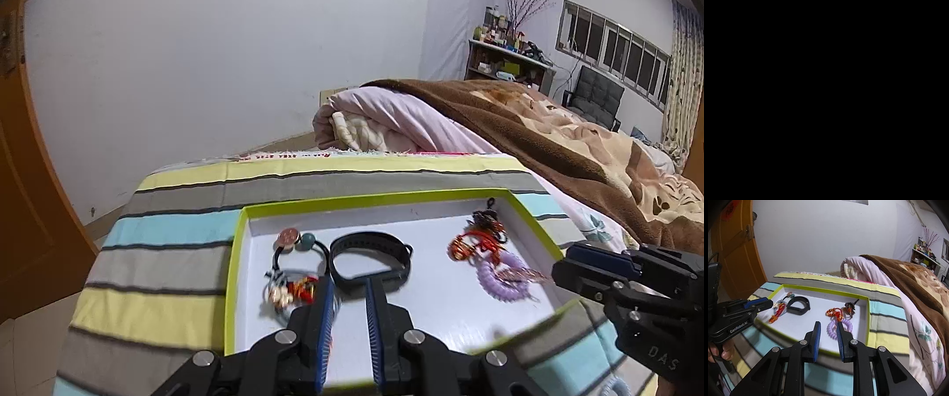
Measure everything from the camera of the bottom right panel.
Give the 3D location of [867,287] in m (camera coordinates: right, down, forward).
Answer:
(0.141, -0.048, 0.303)

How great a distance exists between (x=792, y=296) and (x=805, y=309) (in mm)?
82

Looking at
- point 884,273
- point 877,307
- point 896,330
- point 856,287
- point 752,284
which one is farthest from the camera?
point 752,284

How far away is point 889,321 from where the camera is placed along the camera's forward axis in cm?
19.4

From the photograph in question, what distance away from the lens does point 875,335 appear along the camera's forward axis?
17.5 centimetres

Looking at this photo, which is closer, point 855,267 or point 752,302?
point 752,302

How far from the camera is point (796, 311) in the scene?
0.720 ft

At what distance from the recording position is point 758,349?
0.502 ft

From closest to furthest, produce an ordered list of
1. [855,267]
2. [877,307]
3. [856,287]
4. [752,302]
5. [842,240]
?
[752,302] → [877,307] → [856,287] → [855,267] → [842,240]

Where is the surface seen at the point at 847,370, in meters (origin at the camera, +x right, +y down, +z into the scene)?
(0.035, 0.125, 0.130)

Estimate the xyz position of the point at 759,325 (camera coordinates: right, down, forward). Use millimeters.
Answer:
(-195, 67, 206)

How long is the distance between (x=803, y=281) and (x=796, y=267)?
978 mm

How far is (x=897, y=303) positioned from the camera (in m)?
0.237

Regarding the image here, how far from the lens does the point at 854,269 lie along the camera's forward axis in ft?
1.778

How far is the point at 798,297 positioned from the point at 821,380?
0.217 metres

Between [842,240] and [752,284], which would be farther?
[842,240]

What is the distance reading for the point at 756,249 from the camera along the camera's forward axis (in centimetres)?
60.9

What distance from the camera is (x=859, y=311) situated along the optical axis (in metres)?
0.229

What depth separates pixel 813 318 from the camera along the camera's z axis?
0.221 meters

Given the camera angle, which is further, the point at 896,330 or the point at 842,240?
the point at 842,240

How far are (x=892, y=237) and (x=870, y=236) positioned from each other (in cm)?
50.7

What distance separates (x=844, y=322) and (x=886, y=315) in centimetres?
11.9

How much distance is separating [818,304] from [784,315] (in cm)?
9.9
